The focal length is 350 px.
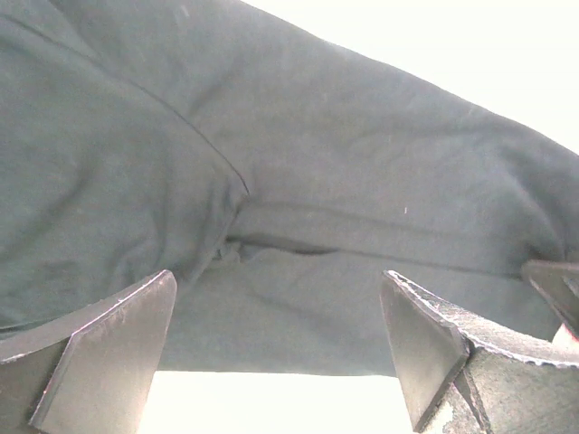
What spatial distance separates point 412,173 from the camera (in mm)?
284

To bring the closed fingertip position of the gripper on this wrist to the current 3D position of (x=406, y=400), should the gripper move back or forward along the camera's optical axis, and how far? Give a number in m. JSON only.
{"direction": "back", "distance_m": 0.033}

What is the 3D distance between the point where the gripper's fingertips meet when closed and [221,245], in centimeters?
10.4

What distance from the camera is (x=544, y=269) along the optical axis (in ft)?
0.982

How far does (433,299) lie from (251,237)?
0.527ft

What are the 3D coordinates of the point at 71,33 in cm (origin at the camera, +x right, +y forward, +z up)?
(-12.0, 18.6, 9.9)

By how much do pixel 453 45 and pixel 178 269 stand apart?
26.3cm

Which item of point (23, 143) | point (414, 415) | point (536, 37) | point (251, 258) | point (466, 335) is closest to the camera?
point (466, 335)

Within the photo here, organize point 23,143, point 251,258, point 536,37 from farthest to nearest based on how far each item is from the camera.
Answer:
1. point 536,37
2. point 251,258
3. point 23,143

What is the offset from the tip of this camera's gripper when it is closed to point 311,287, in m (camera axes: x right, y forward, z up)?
(0.021, 0.128, -0.028)

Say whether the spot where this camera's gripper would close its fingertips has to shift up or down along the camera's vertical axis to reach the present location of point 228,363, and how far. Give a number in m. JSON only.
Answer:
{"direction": "down", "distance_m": 0.084}

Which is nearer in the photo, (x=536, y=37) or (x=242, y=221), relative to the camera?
(x=242, y=221)

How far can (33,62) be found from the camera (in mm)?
184

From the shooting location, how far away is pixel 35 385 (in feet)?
0.220

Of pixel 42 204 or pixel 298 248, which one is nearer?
pixel 42 204

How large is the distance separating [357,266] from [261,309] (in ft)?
0.276

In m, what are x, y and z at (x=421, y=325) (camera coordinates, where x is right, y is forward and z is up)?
(0.036, 0.102, -0.031)

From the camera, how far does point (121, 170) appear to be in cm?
21.1

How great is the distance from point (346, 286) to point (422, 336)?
0.615 ft

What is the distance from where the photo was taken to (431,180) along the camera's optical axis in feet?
0.958

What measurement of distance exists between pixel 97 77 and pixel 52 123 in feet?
0.117

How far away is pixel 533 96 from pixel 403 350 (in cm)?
30.0

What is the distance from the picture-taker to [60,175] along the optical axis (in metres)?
0.200

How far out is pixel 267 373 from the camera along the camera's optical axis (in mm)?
282

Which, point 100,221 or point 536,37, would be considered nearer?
point 100,221

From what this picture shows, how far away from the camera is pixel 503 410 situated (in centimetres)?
6.3

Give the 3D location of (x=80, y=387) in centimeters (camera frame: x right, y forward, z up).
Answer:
(-5.0, 8.1, -3.9)
